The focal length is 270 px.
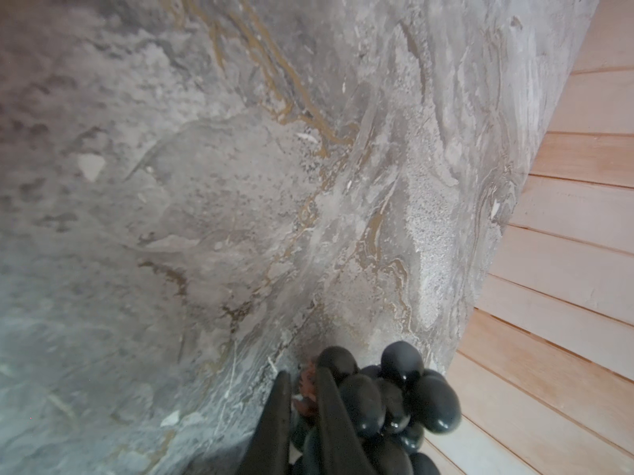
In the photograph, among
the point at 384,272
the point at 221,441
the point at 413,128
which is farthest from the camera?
the point at 384,272

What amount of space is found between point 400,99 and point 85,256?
0.134m

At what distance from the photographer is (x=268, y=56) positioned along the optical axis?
0.263 feet

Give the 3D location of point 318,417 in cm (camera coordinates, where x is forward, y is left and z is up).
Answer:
(7.7, 0.0, -4.8)

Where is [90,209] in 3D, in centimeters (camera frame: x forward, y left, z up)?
(6.2, 5.6, 0.6)

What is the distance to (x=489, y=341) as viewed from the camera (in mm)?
380

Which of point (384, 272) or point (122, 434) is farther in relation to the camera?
point (384, 272)

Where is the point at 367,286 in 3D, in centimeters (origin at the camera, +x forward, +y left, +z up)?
(15.9, -2.9, -2.7)

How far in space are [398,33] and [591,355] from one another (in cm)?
39.9

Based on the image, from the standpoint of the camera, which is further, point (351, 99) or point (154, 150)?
point (351, 99)

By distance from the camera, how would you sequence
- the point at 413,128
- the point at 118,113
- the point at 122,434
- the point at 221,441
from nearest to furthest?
the point at 118,113 → the point at 122,434 → the point at 221,441 → the point at 413,128

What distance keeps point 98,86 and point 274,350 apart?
107 mm

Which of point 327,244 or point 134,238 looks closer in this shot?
point 134,238

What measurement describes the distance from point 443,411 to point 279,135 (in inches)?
4.79

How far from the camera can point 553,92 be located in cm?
28.4

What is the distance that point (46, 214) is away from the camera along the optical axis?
5.7 cm

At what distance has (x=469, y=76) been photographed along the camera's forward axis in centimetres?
16.4

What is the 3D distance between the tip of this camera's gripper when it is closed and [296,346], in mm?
37

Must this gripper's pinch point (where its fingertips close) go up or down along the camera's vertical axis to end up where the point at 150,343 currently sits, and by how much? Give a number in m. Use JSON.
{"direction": "up", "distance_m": 0.017}

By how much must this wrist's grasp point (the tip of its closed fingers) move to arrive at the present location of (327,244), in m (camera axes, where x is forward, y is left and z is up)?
(0.029, -0.010, 0.046)

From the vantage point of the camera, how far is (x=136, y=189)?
0.222 feet

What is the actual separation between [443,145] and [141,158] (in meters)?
0.164

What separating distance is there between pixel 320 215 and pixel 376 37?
0.231 ft

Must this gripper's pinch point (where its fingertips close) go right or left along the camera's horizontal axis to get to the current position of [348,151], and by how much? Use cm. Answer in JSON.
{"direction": "right", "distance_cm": 2.0}

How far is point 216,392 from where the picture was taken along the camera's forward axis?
0.107 metres

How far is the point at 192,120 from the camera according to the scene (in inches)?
2.82

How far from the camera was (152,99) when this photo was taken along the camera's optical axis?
64 mm
